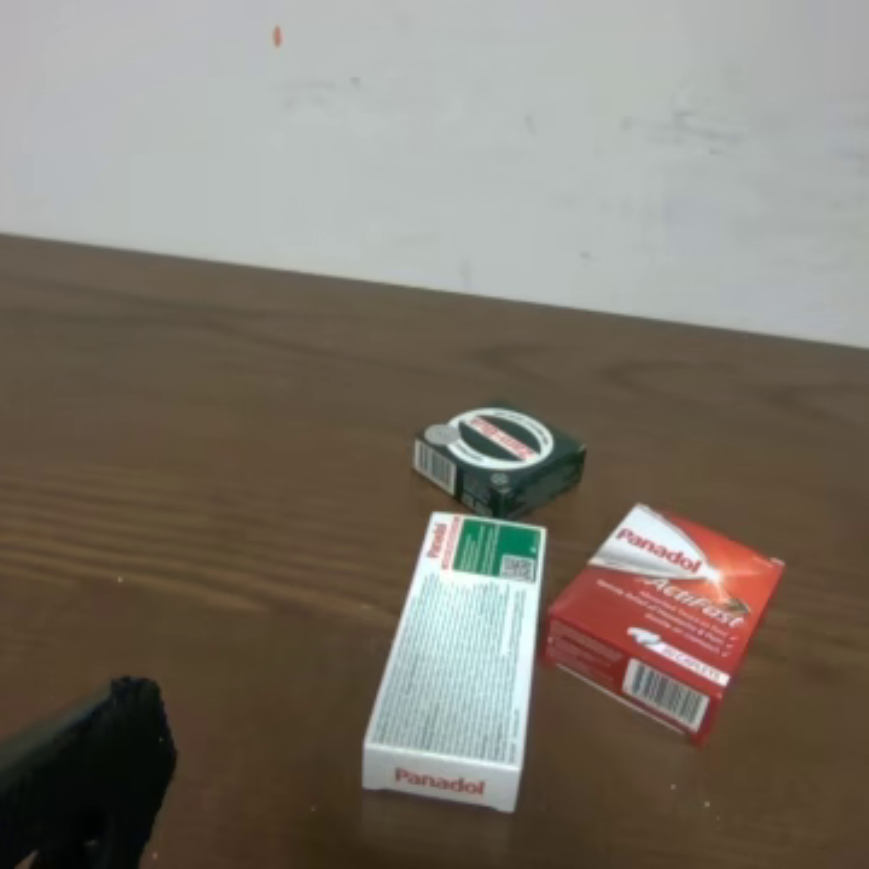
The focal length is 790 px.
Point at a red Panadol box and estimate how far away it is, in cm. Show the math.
Pixel: (657, 611)
Edges: (578, 579), (741, 653)
Span in pixels = sqrt((741 - 578)^2 + (653 - 579)^2) = 179 px
Real span ≈ 6.7 cm
Depth = focal length * real span / span in pixels = 790 * 6.7 / 179 = 29.6 cm
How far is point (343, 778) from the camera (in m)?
0.258
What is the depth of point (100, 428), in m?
0.407
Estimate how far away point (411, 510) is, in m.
0.380
